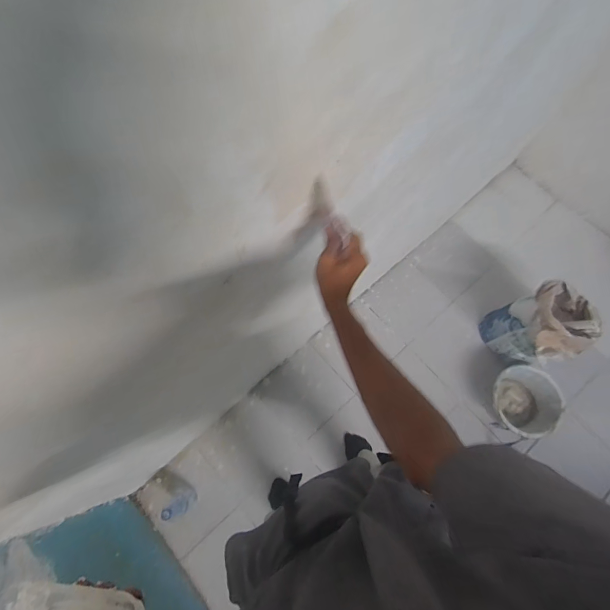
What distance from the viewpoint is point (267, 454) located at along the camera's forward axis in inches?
54.11

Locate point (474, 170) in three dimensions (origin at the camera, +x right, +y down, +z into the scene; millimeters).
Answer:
(779, -621, 1712)

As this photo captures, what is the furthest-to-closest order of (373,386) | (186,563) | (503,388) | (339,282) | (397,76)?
(397,76) → (503,388) → (186,563) → (339,282) → (373,386)

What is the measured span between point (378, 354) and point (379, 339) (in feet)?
3.390

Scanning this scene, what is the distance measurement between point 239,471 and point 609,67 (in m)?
1.878

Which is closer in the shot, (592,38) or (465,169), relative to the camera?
(592,38)

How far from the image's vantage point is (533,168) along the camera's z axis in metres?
1.783

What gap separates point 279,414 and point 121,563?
64.5 centimetres

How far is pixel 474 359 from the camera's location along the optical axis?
5.010 feet

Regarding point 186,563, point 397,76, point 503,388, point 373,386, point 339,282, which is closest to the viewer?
point 373,386

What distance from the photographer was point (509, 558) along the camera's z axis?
0.829 feet

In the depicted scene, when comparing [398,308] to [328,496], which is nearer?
[328,496]

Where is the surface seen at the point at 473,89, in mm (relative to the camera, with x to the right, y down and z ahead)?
(721, -926, 1595)

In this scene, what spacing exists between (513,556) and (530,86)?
1.841 meters

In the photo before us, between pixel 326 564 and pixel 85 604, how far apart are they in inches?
12.17

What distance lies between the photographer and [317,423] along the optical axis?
1.401 metres

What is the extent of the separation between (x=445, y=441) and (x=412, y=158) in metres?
1.578

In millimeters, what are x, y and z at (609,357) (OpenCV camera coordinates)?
(1252, 215, 1531)

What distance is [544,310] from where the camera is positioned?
3.705ft

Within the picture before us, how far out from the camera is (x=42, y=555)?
79.8cm

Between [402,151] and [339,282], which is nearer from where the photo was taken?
[339,282]

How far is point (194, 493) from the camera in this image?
51.12 inches

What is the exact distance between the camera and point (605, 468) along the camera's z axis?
156.1 centimetres
